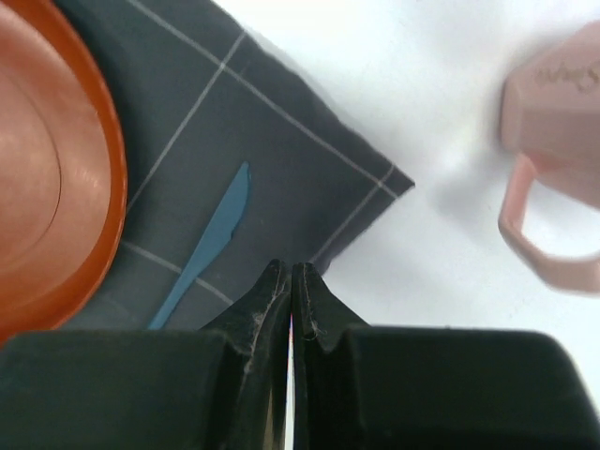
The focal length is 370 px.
The pink mug at pixel (561, 136) further away than the spot at (551, 292)?
A) Yes
B) No
B
The spot at (570, 131) further away than the spot at (526, 144)?
A) No
B) Yes
A
The spot at (555, 106) further away than the spot at (159, 150)?
A) No
B) Yes
A
Range to the spot at (119, 15)?
A) 142 mm
B) 98 mm
C) 207 mm
A
distance from camera to the spot at (50, 114)?
A) 60 mm
B) 97 mm
C) 155 mm
C
